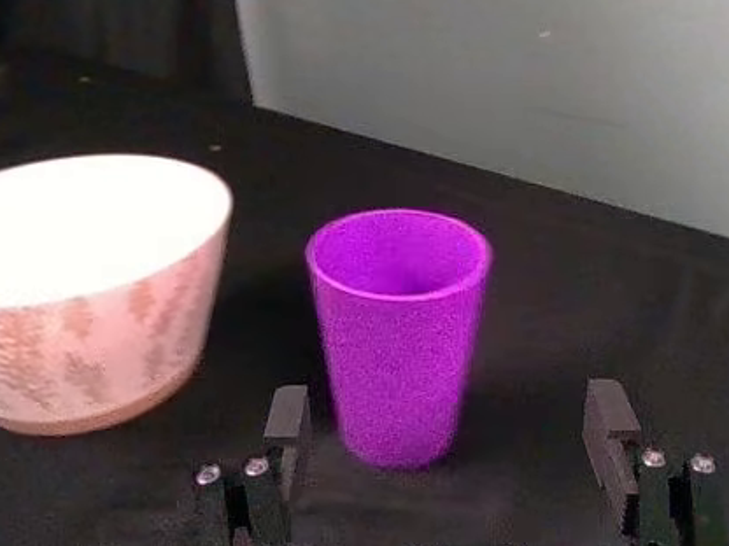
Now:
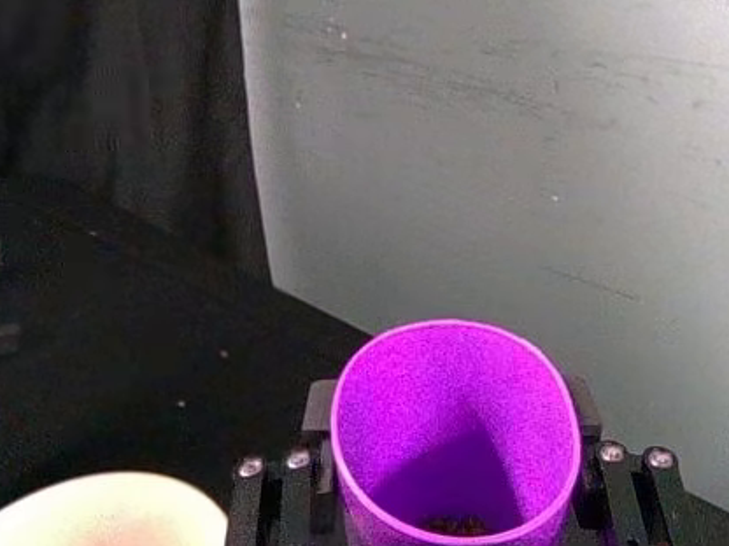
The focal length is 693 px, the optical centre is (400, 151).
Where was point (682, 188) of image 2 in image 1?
[669, 3]
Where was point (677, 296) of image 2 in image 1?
[667, 119]
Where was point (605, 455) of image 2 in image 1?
on the gripper
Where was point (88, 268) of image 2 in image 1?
[78, 100]
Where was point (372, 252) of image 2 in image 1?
[364, 122]
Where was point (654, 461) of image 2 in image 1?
on the gripper
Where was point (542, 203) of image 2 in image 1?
[531, 42]
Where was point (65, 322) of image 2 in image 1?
[56, 133]
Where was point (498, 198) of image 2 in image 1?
[487, 44]
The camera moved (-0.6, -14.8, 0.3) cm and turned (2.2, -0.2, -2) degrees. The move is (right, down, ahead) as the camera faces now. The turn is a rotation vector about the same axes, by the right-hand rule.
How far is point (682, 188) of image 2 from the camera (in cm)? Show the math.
Match in image 1: (669, 3)
Lens distortion: small
With the camera's turn undone = (669, 3) rotated by (-2.2, 0.2, 2) degrees = (674, 40)
Disparity in y = 40 - 188 = -148 px
Pixels from centre = 40 - 151 = -111 px
Depth = (focal length * move down - pixels from centre * move ahead) / disparity = (693 * (-14.8) - (-111) * 0.3) / (-148) = (-10256.4 - (-33.3)) / (-148) = -10223.1 / (-148) = 69.1 cm
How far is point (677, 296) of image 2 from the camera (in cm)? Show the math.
Match in image 1: (667, 119)
Lens distortion: small
With the camera's turn undone = (667, 119) rotated by (-2.2, 0.2, 2) degrees = (670, 155)
Disparity in y = 155 - 296 = -141 px
Pixels from centre = 155 - 151 = 4 px
Depth = (focal length * move down - pixels from centre * move ahead) / disparity = (693 * (-14.8) - 4 * 0.3) / (-141) = (-10256.4 - 1.2) / (-141) = -10257.6 / (-141) = 72.7 cm
